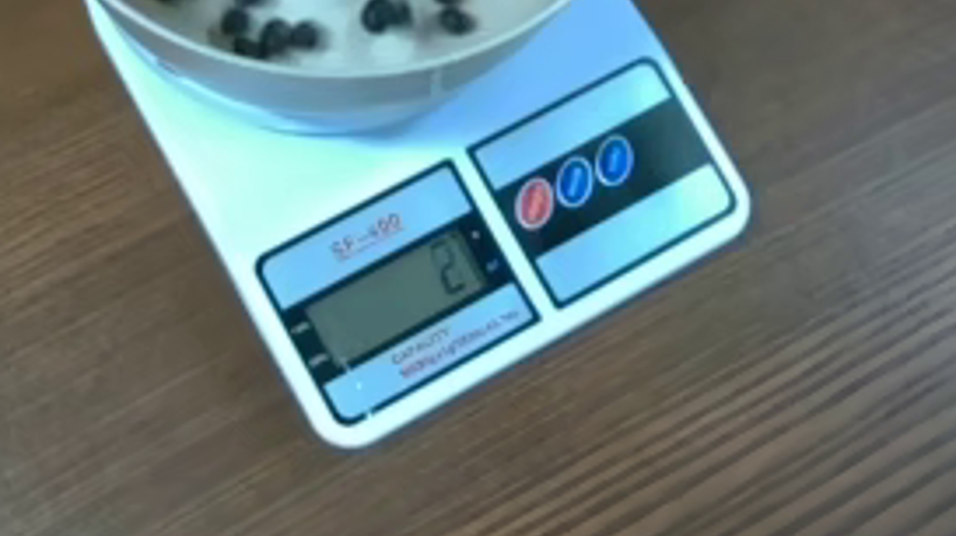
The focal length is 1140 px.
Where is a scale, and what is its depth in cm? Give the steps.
Position in the image: (442, 236)
Edge pixels: (211, 236), (633, 7)
Size in the image = √((633 - 211)² + (236 - 7)²) = 480 px
Real size ≈ 14.9 cm
Depth = focal length × real size / size in the image = 1140 × 14.9 / 480 = 35.4 cm
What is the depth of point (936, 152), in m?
0.37
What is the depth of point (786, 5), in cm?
38.5
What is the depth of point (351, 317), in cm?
32.8
